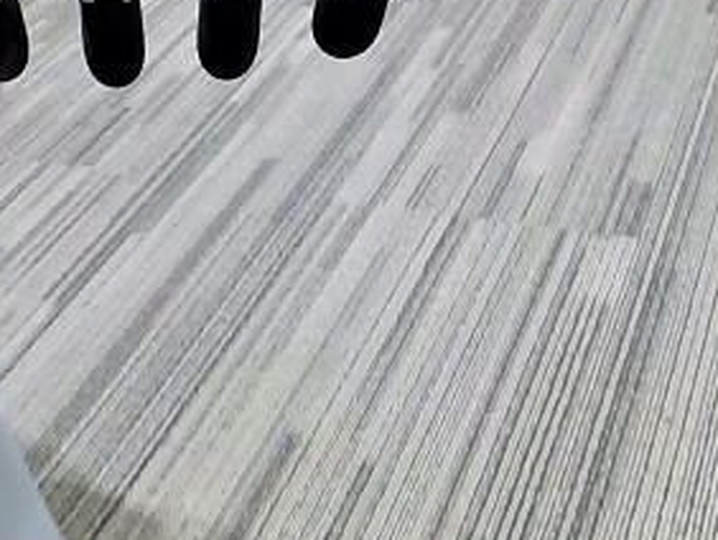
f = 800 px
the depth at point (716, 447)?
60.4 cm
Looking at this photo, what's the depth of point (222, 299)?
79.6 cm
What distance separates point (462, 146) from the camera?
89.6 cm
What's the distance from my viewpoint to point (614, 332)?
68.6 cm
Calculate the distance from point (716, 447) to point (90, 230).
64.9 cm
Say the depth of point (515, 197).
82.7 cm
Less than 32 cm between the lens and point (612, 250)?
no
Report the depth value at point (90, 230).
92.0 cm
